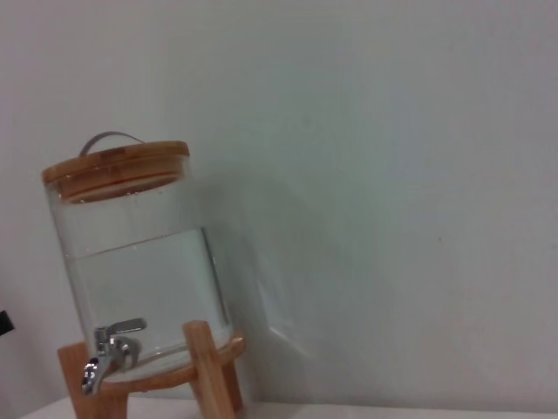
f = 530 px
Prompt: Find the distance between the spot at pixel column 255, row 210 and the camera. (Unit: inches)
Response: Roughly 24.5 in.

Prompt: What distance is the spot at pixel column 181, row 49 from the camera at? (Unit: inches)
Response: Roughly 25.3 in.

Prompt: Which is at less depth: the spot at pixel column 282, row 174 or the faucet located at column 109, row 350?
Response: The faucet located at column 109, row 350.

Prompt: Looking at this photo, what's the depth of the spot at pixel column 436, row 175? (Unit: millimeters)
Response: Roughly 484 mm.

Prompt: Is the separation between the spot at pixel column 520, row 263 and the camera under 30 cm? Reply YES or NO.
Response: NO.

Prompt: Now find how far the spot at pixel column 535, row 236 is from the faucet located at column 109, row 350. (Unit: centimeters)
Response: Roughly 39.1 cm.

